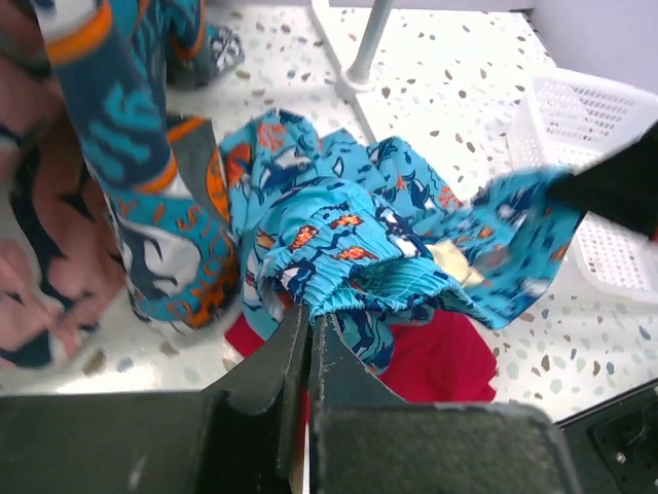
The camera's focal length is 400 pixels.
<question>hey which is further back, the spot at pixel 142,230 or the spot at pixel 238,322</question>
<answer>the spot at pixel 238,322</answer>
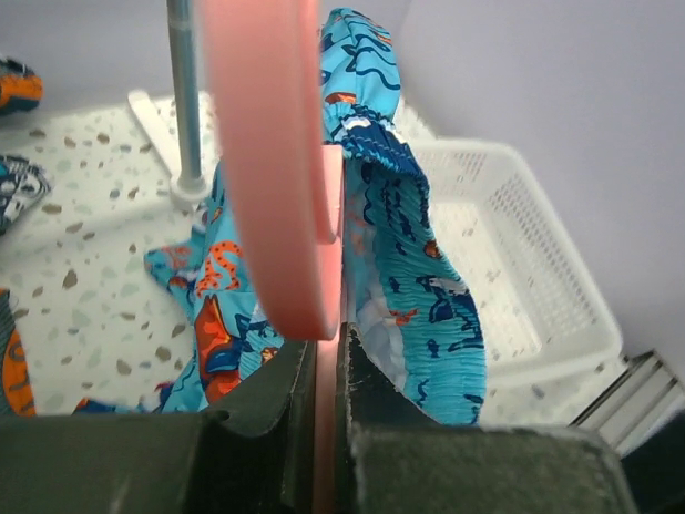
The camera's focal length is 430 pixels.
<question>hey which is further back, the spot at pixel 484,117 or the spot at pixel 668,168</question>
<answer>the spot at pixel 484,117</answer>
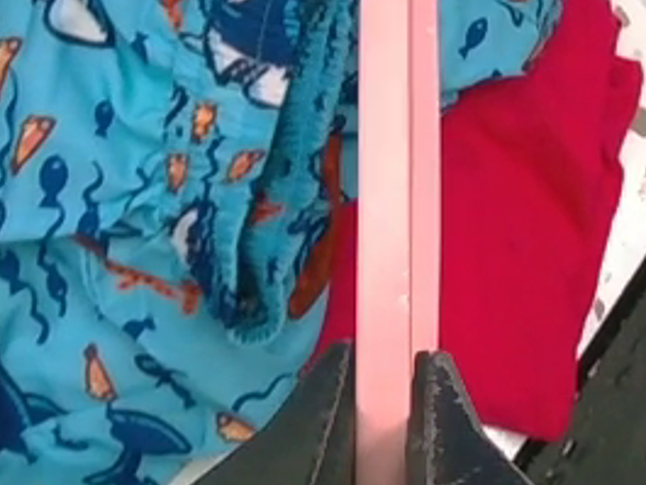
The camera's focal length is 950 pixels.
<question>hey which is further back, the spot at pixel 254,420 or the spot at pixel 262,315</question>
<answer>the spot at pixel 262,315</answer>
